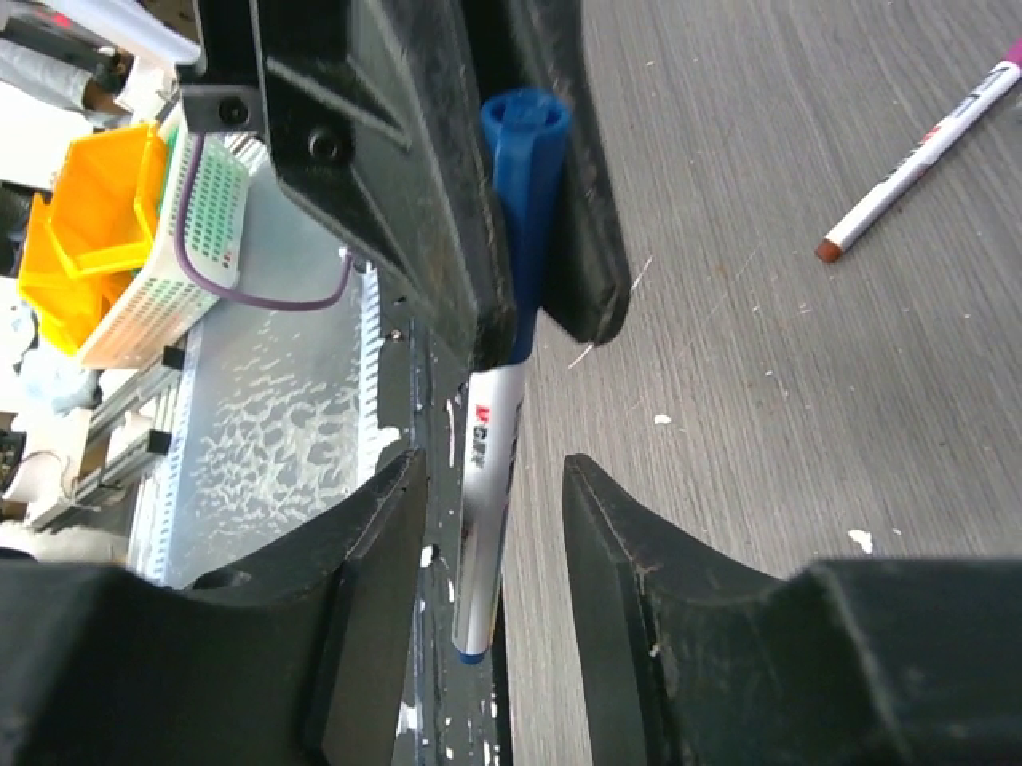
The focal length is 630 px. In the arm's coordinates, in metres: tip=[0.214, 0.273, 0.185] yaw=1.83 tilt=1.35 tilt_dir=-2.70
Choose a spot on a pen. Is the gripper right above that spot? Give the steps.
Pen: at (527, 123)
Going straight down, the gripper lands at: (749, 556)
Offset right in the picture ~ 0.054 m (measured parallel to the ground, though from here the point appears left of the landing spot)
Offset up in the picture ~ 0.024 m
Picture right, in the arm's axes = (cos(yaw), sin(yaw)) = (cos(1.83), sin(1.83)) = (-0.256, 0.967)
Picture up, in the arm's axes = (-sin(yaw), cos(yaw)) = (-0.967, -0.256)
Move = offset right * picture right + offset up * picture up = 0.054 * (-0.256, 0.967) + 0.024 * (-0.967, -0.256) = (-0.037, 0.046) m
Target = tip + move = (0.214, 0.273) + (-0.037, 0.046) = (0.177, 0.319) m
Length of the move = sqrt((-0.037)**2 + 0.046**2) = 0.059 m
Lined up (within 0.02 m)? 0.059 >= 0.02, so no
